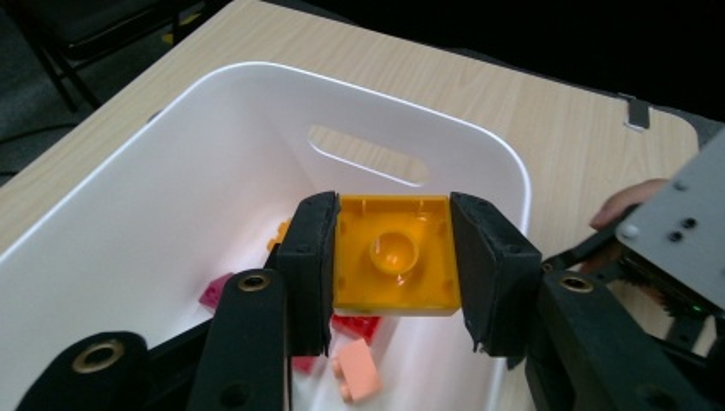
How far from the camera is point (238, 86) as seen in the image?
0.216m

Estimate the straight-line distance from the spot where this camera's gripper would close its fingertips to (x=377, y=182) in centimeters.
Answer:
14.2

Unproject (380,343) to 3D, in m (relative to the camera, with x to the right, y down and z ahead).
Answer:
(0.013, 0.099, 0.267)

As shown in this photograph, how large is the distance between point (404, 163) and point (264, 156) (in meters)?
0.153

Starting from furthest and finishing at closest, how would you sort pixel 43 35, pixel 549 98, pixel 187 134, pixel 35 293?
pixel 43 35, pixel 549 98, pixel 187 134, pixel 35 293

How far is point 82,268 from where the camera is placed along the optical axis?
17.3cm

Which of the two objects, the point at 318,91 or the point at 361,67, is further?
the point at 361,67

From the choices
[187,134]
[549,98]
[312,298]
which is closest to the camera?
[312,298]

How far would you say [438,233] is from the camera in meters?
0.094

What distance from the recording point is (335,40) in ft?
1.582

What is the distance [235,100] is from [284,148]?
0.166 ft

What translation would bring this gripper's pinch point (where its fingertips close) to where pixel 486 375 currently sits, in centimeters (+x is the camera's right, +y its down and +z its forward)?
(3.4, 5.3, 1.7)

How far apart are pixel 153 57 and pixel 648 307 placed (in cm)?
176.1

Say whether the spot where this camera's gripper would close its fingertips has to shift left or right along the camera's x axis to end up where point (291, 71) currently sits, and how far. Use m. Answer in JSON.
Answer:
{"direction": "left", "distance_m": 0.049}

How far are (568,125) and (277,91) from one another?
0.330m

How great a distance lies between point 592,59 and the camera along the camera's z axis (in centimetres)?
63.5

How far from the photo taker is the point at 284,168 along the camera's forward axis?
10.87 inches

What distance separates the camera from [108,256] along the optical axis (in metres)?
0.185

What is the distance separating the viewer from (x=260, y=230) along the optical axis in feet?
0.999

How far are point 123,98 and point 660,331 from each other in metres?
0.555

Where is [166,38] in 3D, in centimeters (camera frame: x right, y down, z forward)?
(-82.9, -70.8, 156.2)

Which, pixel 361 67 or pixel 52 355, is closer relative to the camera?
pixel 52 355

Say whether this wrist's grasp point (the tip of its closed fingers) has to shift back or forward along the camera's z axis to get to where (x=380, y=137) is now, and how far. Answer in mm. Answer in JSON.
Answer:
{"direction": "forward", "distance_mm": 106}

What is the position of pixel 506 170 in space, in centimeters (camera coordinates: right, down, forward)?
(7.1, -1.7, 18.2)

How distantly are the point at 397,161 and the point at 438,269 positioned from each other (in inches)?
11.19

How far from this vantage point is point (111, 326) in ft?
0.664

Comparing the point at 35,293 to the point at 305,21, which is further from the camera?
the point at 305,21
